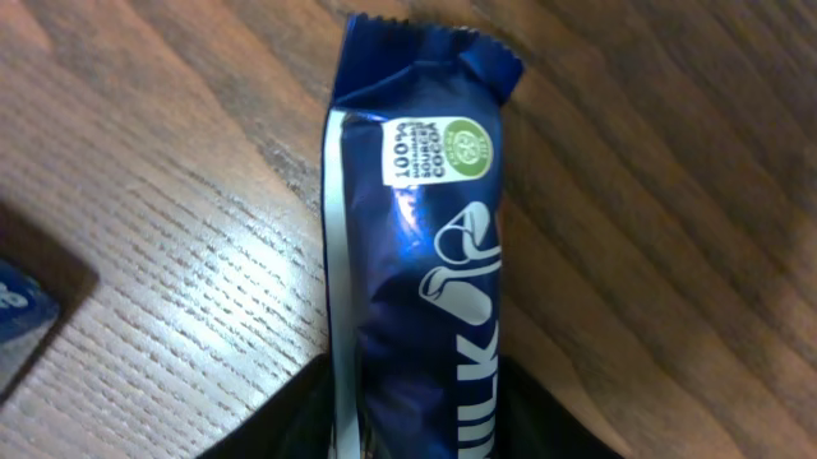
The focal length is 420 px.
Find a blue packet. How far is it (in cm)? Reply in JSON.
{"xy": [427, 78], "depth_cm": 6.8}
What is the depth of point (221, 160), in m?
0.089
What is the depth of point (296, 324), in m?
0.095
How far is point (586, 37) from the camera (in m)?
0.086
